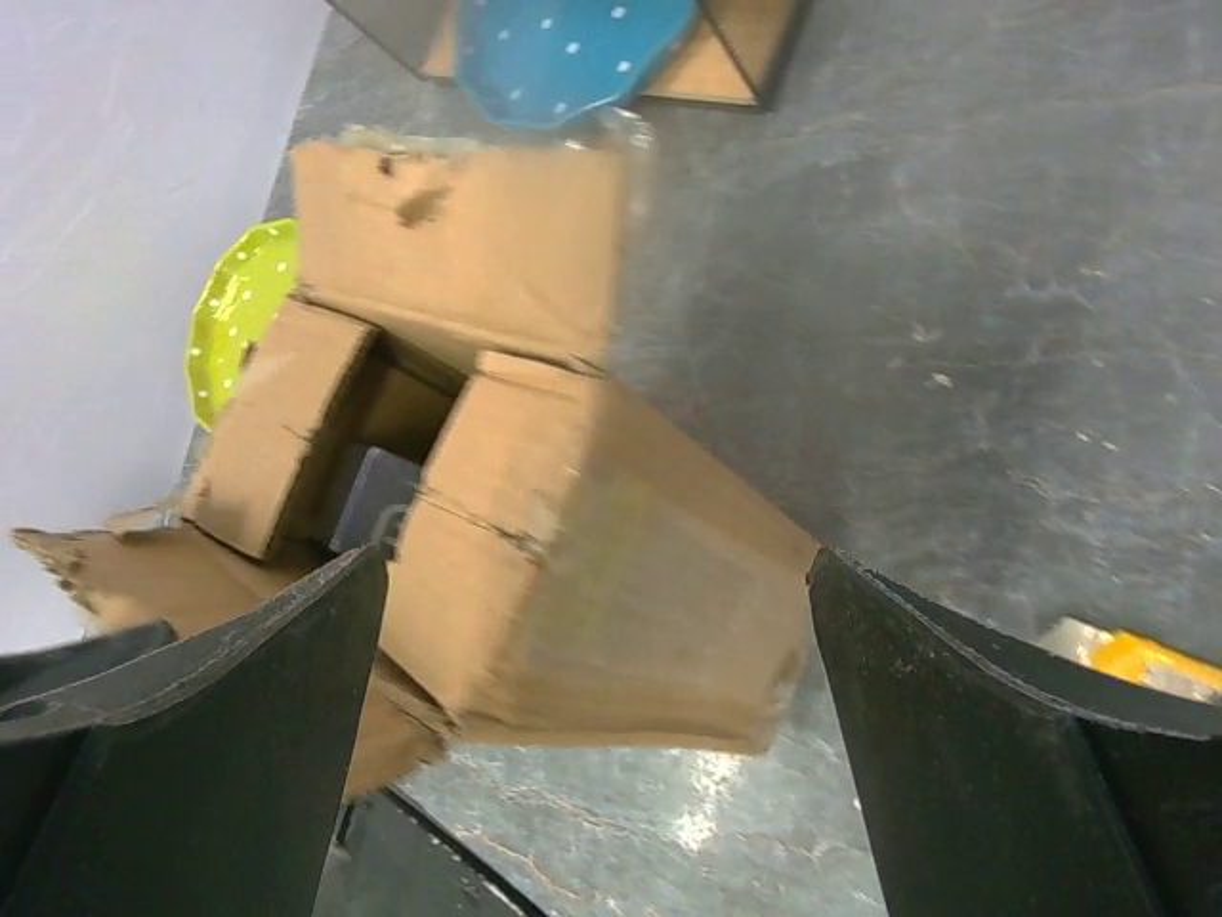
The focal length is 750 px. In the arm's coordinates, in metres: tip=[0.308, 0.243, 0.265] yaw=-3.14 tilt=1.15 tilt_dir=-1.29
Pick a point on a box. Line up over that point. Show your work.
Box: pixel (596, 591)
Where the gripper would land: (874, 595)
Error right in the picture ≈ -0.030 m
Error up in the picture ≈ -0.003 m
Picture right, in the arm's axes = (cos(yaw), sin(yaw)) = (cos(-3.14), sin(-3.14)) = (-1.000, -0.002)
Picture up, in the arm's axes = (-sin(yaw), cos(yaw)) = (0.002, -1.000)
Move = error right · picture right + error up · picture up = -0.030 · (-1.000, -0.002) + (-0.003) · (0.002, -1.000) = (0.030, 0.003) m
Goal = tip + move = (0.308, 0.243) + (0.030, 0.003) = (0.338, 0.246) m
Length of the move = √(0.030² + 0.003²) = 0.030 m
Lined up before the move (within 0.02 m)? 0.030 ≥ 0.02, so no
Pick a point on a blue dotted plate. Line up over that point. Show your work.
Blue dotted plate: pixel (541, 62)
Where the gripper would land: (874, 595)
Error right in the picture ≈ -0.175 m
Error up in the picture ≈ 0.345 m
Picture right, in the arm's axes = (cos(yaw), sin(yaw)) = (cos(-3.14), sin(-3.14)) = (-1.000, -0.002)
Picture up, in the arm's axes = (-sin(yaw), cos(yaw)) = (0.002, -1.000)
Move = error right · picture right + error up · picture up = -0.175 · (-1.000, -0.002) + 0.345 · (0.002, -1.000) = (0.176, -0.345) m
Goal = tip + move = (0.308, 0.243) + (0.176, -0.345) = (0.484, -0.102) m
Length of the move = √(0.176² + (-0.345)²) = 0.387 m
Lined up before the move (within 0.02 m)? 0.387 ≥ 0.02, so no
